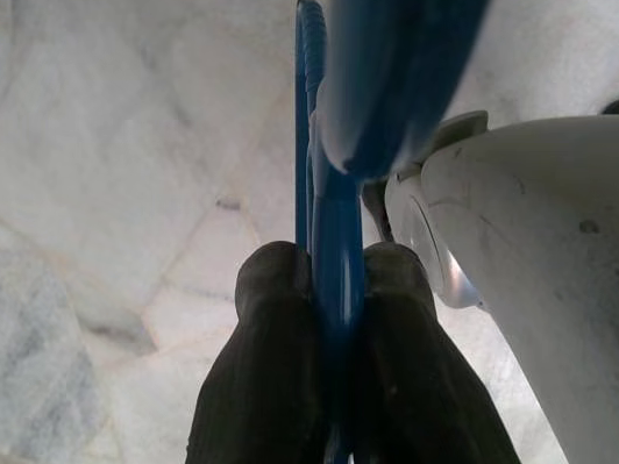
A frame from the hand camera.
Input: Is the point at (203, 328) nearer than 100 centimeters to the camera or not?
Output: Yes
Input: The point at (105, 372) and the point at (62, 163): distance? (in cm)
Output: 29.9 centimeters
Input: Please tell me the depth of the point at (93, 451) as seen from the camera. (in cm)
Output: 68.6 centimeters
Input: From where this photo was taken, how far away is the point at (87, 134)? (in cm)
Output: 61.6 centimeters
